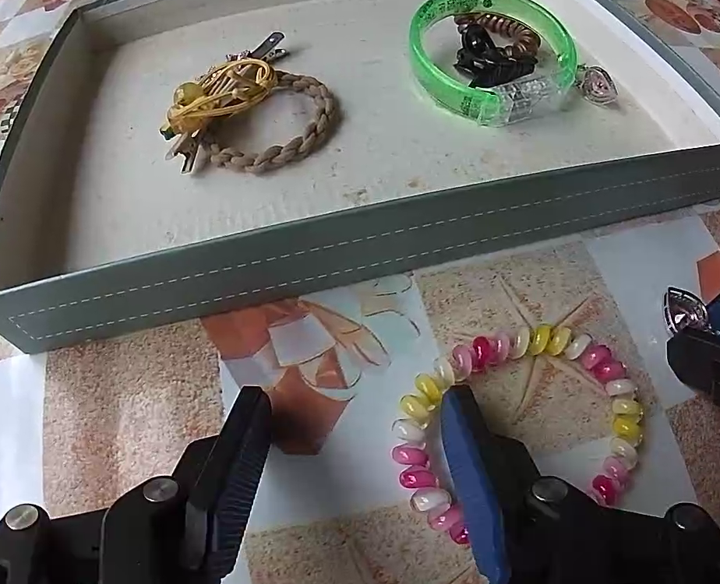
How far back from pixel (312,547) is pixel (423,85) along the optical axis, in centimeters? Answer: 7.7 cm
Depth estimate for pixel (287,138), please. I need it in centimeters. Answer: 18.0 cm
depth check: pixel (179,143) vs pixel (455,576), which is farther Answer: pixel (179,143)
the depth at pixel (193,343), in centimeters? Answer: 14.1 cm
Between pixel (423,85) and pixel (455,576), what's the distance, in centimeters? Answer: 17.9 cm
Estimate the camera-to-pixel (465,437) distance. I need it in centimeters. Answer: 9.9 cm
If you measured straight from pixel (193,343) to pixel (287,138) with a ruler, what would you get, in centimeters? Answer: 8.8 cm
